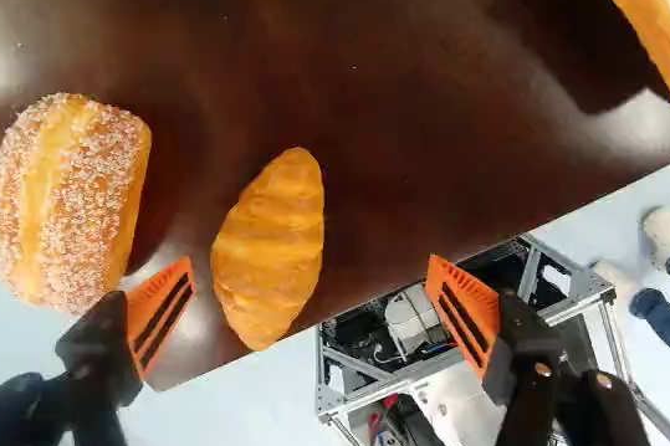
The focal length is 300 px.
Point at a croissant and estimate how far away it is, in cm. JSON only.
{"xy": [269, 241], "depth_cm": 16.1}
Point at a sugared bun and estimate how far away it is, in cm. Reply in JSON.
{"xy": [70, 162], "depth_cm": 13.7}
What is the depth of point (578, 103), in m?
0.174
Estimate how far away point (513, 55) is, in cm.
16.5
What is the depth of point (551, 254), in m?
0.564
